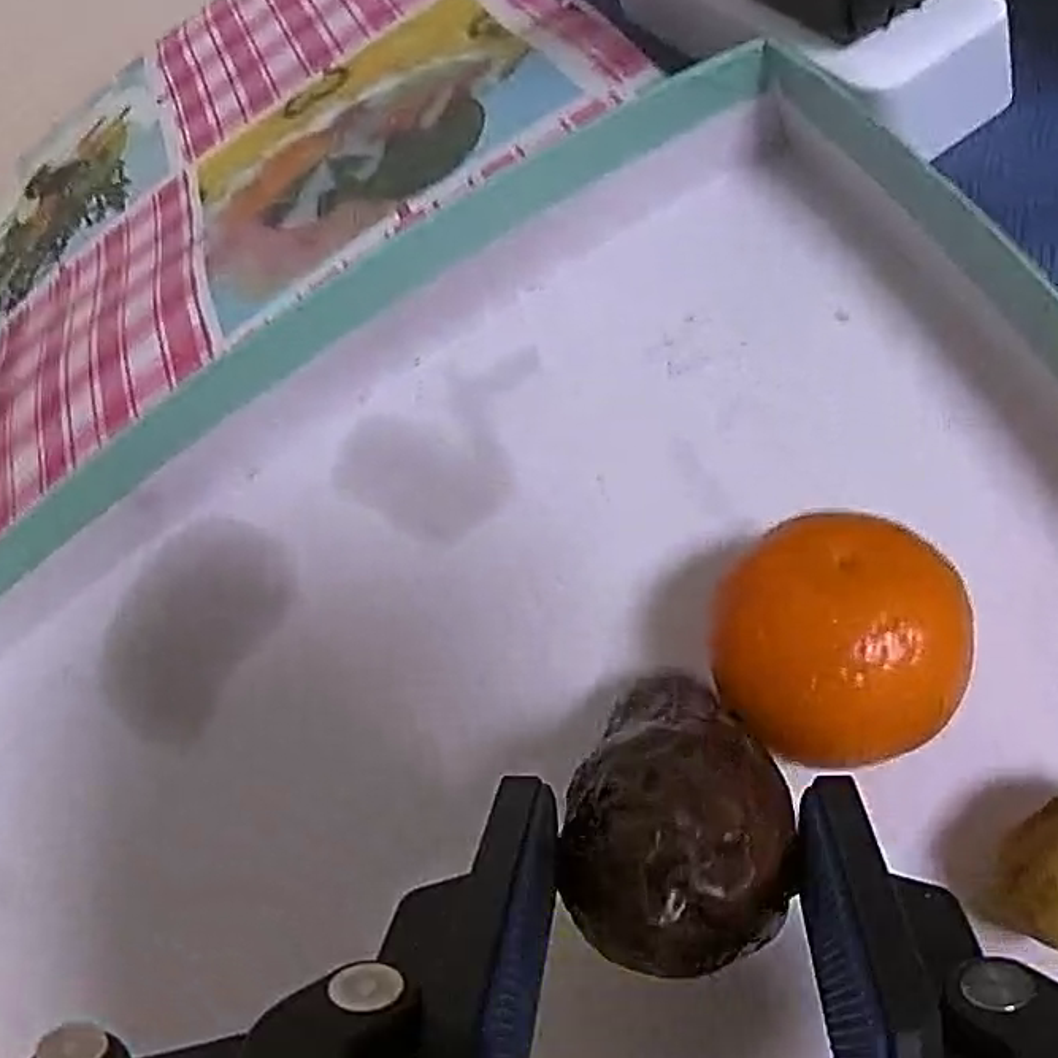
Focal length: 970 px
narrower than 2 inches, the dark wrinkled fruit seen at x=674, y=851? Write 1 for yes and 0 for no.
1
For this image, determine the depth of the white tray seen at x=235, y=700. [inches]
It's about 7.4 inches away.
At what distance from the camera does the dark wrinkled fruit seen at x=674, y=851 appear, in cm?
I'd estimate 10.9 centimeters.
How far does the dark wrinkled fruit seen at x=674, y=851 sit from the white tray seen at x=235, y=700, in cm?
Around 12.1 centimeters.
